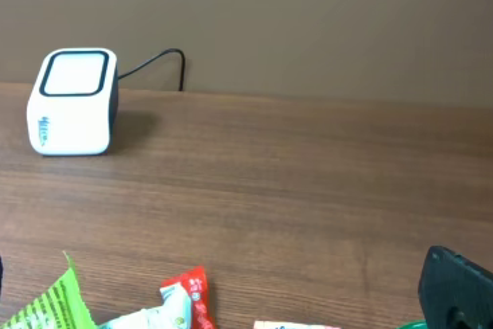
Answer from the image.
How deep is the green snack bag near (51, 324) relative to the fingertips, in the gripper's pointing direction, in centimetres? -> About 10 centimetres, forward only.
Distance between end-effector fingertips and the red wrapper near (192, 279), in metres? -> Around 0.23 metres to the red wrapper near (192, 279).
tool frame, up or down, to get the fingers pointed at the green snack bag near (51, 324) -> You'd move down.
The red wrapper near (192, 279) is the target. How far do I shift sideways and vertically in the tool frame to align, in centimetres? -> It's 1 centimetre left and 16 centimetres down.
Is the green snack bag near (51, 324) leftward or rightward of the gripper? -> The green snack bag near (51, 324)? left.
